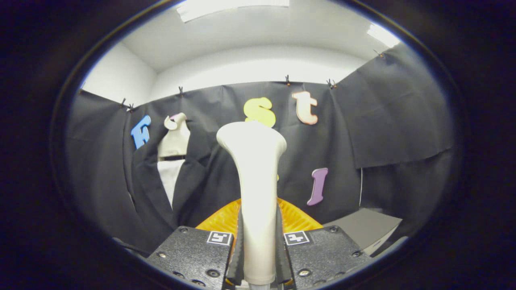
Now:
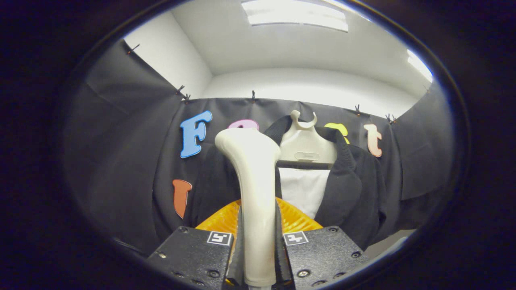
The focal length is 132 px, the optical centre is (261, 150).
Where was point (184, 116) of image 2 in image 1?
[132, 124]
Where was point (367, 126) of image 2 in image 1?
[297, 94]
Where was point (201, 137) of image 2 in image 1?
[147, 140]
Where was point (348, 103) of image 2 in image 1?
[277, 75]
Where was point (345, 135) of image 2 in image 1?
[269, 108]
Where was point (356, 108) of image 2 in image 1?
[286, 79]
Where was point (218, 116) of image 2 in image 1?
[155, 117]
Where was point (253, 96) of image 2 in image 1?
[180, 92]
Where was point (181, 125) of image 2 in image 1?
[131, 133]
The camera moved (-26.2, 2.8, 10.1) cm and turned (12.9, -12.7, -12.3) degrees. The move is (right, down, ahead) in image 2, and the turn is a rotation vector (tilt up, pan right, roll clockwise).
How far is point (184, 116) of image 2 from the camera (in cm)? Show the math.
Match in image 1: (132, 124)
Lens distortion: too large to triangulate
Depth ≈ 84.2 cm
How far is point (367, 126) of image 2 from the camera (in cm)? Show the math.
Match in image 1: (297, 94)
Lens distortion: too large to triangulate
Depth ≈ 70.9 cm
